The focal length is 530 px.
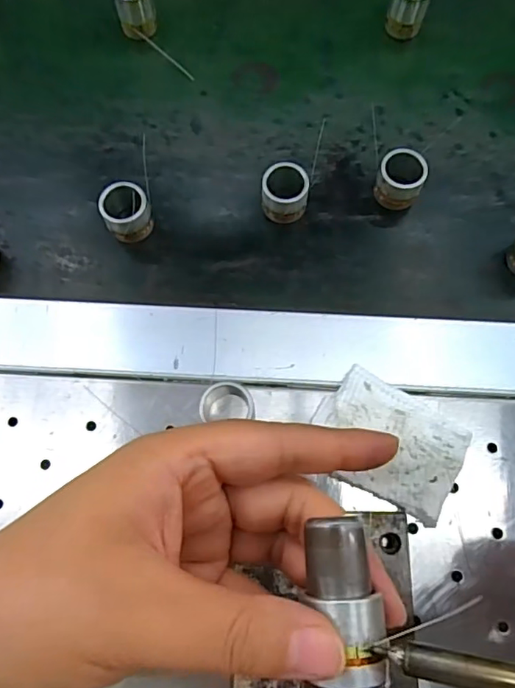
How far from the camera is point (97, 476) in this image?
0.167 m

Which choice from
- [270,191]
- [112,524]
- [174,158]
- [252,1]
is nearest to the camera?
[112,524]

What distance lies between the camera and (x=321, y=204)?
0.994 ft

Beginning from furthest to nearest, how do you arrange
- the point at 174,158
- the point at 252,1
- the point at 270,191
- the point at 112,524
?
1. the point at 252,1
2. the point at 174,158
3. the point at 270,191
4. the point at 112,524

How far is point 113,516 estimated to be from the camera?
6.21 inches

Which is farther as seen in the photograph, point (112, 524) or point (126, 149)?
point (126, 149)

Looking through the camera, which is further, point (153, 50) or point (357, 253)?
point (153, 50)

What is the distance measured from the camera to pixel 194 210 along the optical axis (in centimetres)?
30.5

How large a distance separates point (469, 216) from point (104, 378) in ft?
0.731

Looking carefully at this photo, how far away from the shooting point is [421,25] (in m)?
0.335

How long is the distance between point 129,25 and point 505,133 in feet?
0.793

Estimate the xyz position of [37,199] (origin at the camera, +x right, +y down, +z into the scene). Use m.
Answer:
(-0.129, -0.085, 0.310)

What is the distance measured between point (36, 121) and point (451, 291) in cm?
27.0

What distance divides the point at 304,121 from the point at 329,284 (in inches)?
4.32

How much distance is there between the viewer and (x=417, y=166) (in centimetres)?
28.4

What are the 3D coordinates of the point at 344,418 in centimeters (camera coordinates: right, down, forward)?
(4.2, 3.6, 25.5)

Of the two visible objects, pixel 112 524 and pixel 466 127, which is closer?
pixel 112 524

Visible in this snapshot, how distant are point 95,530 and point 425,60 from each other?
335mm

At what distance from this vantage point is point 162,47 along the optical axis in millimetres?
338

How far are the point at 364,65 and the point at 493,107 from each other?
0.274 feet

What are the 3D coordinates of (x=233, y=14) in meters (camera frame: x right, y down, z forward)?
(-0.016, -0.218, 0.347)

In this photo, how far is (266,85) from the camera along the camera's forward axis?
328mm

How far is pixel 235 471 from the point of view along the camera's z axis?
175 mm
